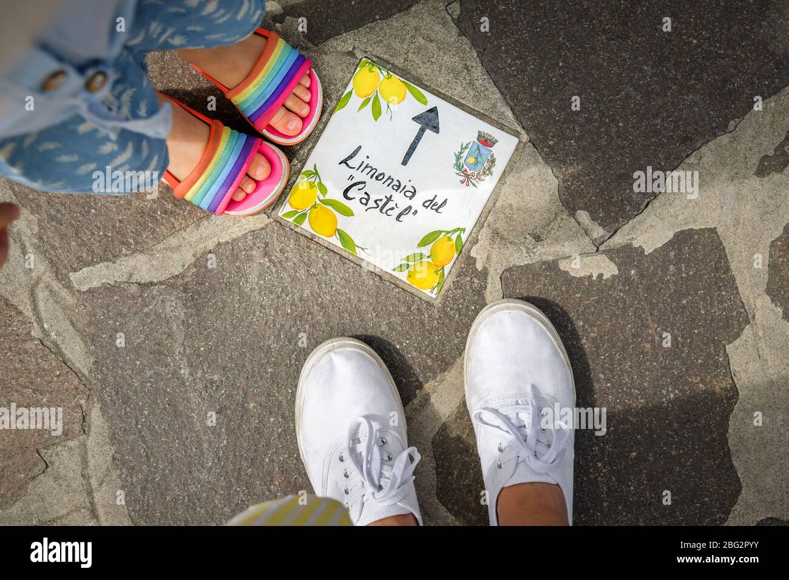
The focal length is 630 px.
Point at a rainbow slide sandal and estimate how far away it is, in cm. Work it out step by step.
Pixel: (274, 88)
Endpoints: (255, 31), (294, 144)
Size in pixels = √((294 - 255)² + (144 - 31)²) = 120 px
Actual size ≈ 11.5 cm
Distance = focal length × actual size / size in pixels = 630 × 11.5 / 120 = 60.4 cm
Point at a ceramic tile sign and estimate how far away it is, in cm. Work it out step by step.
Pixel: (397, 177)
Endpoints: (346, 250), (450, 105)
Size in pixels = √((450 - 346)² + (250 - 105)²) = 178 px
Actual size ≈ 18.3 cm
Distance = focal length × actual size / size in pixels = 630 × 18.3 / 178 = 64.8 cm
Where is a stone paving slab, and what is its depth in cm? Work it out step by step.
Pixel: (245, 366)
Endpoints: (113, 429), (470, 262)
Size in pixels = √((470 - 113)² + (429 - 262)²) = 394 px
Actual size ≈ 40.6 cm
Distance = focal length × actual size / size in pixels = 630 × 40.6 / 394 = 64.9 cm
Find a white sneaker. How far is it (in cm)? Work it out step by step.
Pixel: (519, 399)
Endpoints: (507, 300), (570, 522)
Size in pixels = √((570 - 507)² + (522 - 300)²) = 231 px
Actual size ≈ 23.4 cm
Distance = focal length × actual size / size in pixels = 630 × 23.4 / 231 = 63.8 cm
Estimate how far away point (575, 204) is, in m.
0.635
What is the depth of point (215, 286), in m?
0.647
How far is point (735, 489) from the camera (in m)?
0.626
